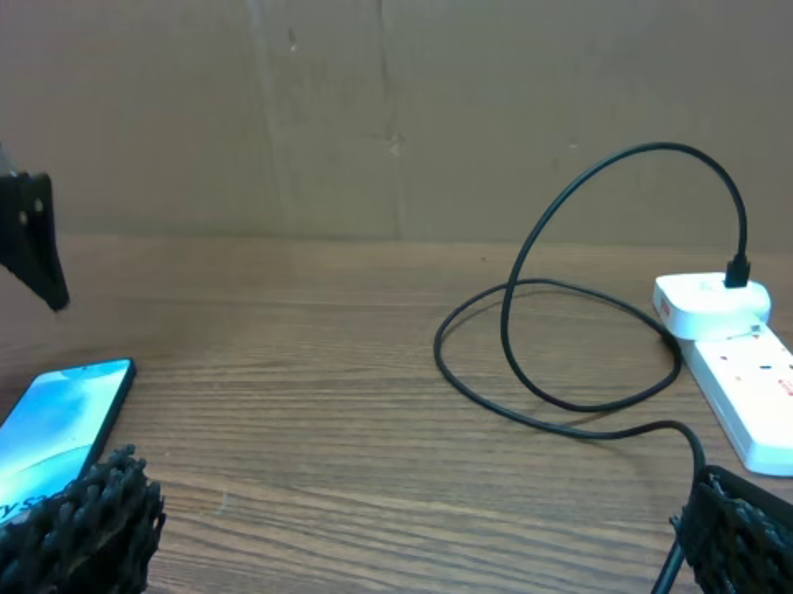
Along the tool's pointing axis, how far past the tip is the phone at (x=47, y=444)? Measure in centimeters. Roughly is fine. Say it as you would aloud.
twenty centimetres
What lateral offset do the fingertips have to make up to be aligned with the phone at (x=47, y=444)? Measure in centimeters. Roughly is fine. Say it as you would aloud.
twenty-five centimetres left
